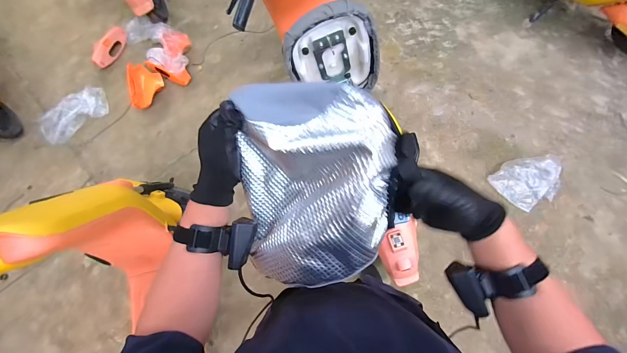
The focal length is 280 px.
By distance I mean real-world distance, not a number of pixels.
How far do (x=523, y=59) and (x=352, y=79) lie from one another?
1730 millimetres

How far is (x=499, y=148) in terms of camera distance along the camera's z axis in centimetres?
162.6

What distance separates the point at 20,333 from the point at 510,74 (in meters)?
3.06

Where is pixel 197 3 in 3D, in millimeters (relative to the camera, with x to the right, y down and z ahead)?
(-884, -1320, 2141)

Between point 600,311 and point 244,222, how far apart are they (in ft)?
6.40

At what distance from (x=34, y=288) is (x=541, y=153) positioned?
2.90m

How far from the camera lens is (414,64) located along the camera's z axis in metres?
1.91

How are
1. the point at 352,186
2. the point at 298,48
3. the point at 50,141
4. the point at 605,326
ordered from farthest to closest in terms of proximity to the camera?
the point at 50,141, the point at 605,326, the point at 298,48, the point at 352,186

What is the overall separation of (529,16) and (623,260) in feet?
5.29

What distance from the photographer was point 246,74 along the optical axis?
1.88 meters

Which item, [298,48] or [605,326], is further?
[605,326]

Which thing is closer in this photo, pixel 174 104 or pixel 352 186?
pixel 352 186

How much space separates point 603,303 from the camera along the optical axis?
1433mm

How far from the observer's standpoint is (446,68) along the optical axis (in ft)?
6.24

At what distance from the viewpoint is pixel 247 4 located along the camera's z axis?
0.76 meters

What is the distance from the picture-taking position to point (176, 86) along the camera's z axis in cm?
181.4

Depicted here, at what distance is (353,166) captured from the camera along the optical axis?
0.30m

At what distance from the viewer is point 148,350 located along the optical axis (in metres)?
0.30

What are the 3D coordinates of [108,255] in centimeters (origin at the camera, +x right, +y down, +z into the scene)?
(-83.9, 32.4, 114.5)

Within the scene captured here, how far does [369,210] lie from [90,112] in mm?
2107

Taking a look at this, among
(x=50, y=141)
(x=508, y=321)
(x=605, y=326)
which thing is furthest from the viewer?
(x=50, y=141)

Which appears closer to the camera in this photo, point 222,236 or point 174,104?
point 222,236

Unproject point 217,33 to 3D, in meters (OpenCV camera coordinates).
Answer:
(-0.721, -1.077, 2.109)
